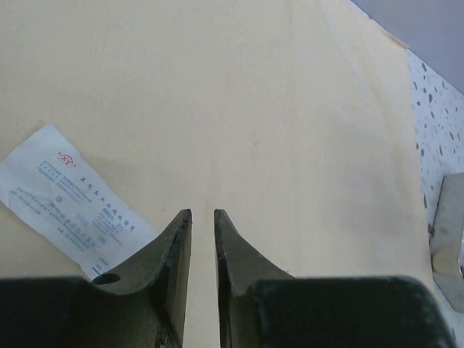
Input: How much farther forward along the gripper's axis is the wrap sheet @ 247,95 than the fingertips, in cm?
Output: That'd be 17.5cm.
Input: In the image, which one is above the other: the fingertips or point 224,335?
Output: The fingertips appear above point 224,335 in the image.
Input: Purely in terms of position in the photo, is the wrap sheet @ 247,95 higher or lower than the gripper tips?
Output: In the photo, the wrap sheet @ 247,95 appears higher than the gripper tips.
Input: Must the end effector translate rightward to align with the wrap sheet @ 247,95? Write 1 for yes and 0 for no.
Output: 1
